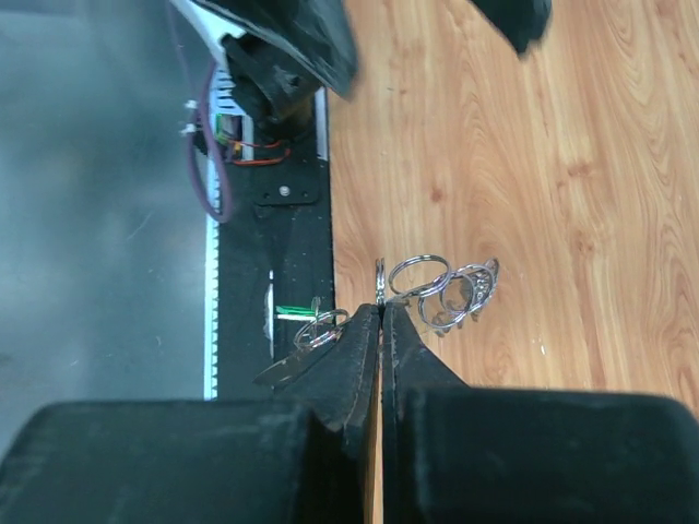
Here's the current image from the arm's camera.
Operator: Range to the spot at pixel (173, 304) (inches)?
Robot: 19.2
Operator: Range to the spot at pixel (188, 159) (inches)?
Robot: 20.5
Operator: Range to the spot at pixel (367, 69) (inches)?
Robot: 21.5
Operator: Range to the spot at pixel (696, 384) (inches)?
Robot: 18.2
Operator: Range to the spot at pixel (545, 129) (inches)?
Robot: 20.7
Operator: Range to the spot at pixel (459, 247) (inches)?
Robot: 19.6
